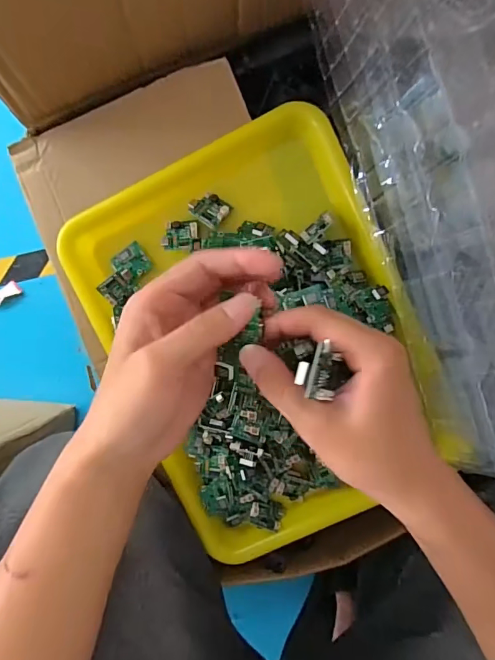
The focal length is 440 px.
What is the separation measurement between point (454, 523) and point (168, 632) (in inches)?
9.60

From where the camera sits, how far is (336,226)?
1.233 feet

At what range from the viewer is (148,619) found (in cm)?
33.6

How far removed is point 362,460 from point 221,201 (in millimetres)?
245

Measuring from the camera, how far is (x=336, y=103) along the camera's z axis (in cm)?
34.5

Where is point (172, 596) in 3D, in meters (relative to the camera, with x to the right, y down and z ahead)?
(-0.060, 0.214, 0.351)

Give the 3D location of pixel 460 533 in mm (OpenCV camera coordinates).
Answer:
(118, 113, 243)

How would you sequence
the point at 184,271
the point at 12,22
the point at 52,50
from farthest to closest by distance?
the point at 52,50, the point at 12,22, the point at 184,271

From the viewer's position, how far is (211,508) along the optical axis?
0.390 meters

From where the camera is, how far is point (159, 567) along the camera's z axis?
0.346 m

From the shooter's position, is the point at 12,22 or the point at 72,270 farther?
the point at 72,270

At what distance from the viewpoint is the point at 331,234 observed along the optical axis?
1.235 feet

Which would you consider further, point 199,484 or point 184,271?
point 199,484

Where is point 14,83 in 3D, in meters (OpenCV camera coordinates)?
(-0.186, -0.196, 0.349)

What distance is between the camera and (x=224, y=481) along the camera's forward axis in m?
0.388

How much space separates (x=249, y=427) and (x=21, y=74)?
0.331 meters

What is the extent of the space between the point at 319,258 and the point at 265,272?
5.02 inches

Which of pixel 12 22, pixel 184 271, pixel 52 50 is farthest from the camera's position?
pixel 52 50

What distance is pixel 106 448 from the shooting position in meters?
0.234

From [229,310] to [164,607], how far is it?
0.262 meters

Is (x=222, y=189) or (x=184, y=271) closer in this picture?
(x=184, y=271)

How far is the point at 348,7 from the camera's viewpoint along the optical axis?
0.315m

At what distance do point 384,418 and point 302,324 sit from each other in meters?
0.068
